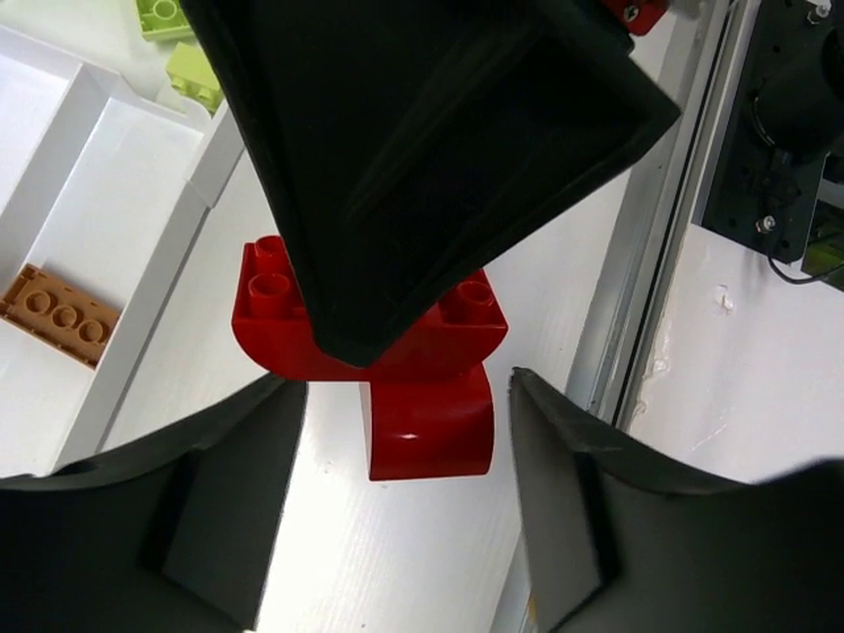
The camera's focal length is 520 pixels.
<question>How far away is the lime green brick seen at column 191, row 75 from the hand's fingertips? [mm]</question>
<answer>239</answer>
